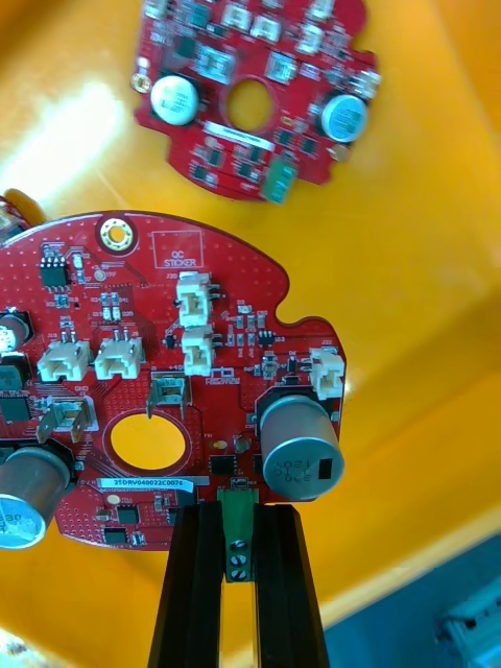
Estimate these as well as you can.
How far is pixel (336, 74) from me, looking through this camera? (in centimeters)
15.7 cm
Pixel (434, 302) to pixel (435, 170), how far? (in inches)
2.6 in
